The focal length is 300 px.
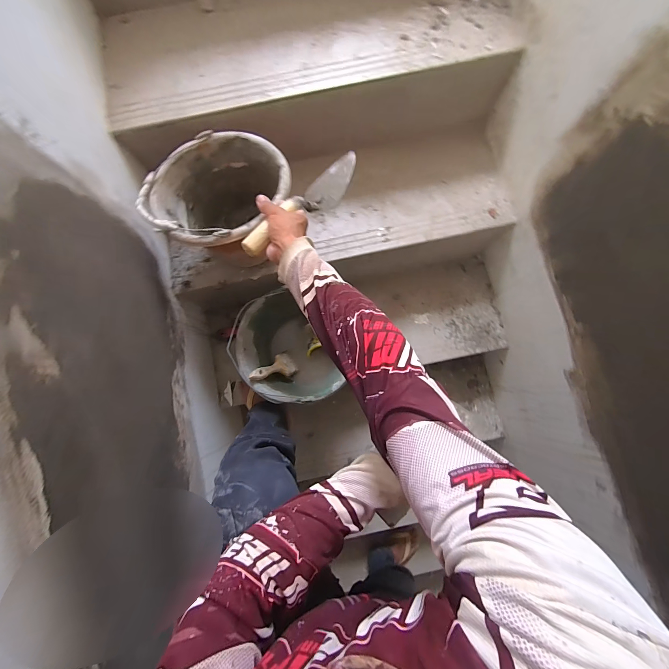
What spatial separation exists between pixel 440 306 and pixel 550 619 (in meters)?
0.782

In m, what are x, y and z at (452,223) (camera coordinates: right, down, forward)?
(0.282, -0.266, 0.714)

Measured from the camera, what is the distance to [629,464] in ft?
1.842

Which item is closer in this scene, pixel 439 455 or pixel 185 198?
pixel 439 455

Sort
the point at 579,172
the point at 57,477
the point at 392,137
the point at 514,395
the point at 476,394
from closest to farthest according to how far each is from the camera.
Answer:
the point at 57,477, the point at 579,172, the point at 392,137, the point at 514,395, the point at 476,394

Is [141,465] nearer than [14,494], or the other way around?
[14,494]

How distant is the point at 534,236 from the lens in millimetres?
673

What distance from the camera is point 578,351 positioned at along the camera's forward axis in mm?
625

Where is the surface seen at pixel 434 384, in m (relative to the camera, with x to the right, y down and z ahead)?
(0.108, 0.055, 0.324)

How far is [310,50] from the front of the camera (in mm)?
599

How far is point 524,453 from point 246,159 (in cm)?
106.9

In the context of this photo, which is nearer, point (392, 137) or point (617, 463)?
point (617, 463)

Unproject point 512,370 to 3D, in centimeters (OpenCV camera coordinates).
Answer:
(51.3, 10.5, 86.1)

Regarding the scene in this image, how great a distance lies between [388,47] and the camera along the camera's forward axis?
59.7 centimetres

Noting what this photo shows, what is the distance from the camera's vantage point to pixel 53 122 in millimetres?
447

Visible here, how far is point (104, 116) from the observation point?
0.573 metres

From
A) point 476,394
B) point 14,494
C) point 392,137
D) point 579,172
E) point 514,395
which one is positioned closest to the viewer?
point 14,494

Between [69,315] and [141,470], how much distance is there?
0.250 meters

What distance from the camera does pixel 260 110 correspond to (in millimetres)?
595

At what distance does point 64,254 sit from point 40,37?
34.6 centimetres

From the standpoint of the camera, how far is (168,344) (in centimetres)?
62.6

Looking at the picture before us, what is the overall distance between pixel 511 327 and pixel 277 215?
70.2 centimetres

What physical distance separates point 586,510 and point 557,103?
2.841ft
